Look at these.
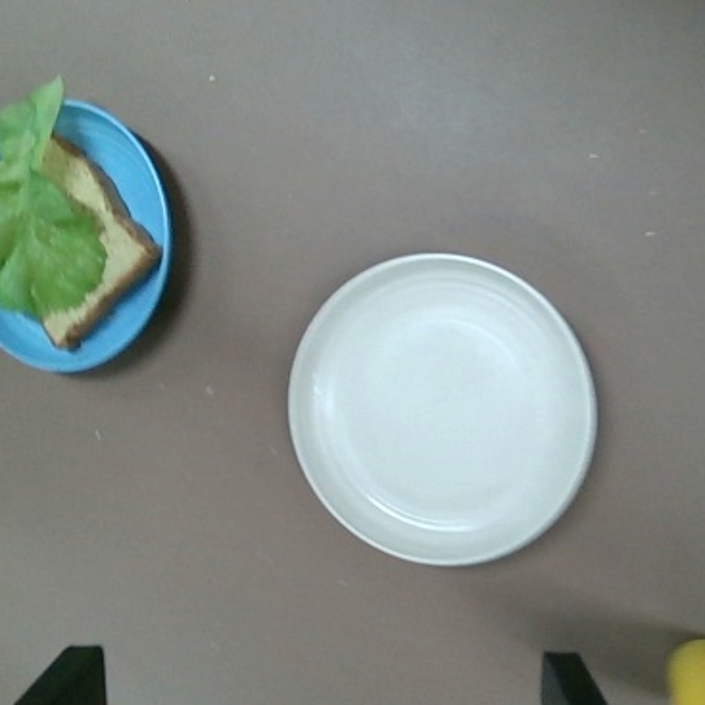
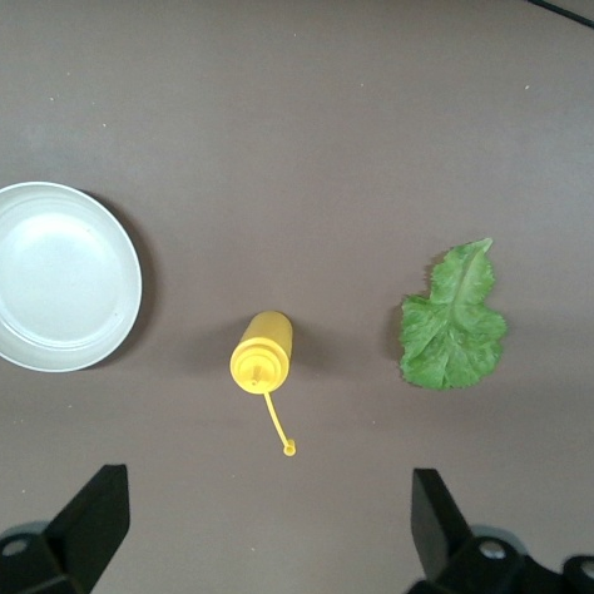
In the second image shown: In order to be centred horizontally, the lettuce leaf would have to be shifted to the left.
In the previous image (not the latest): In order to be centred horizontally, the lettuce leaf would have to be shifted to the right.
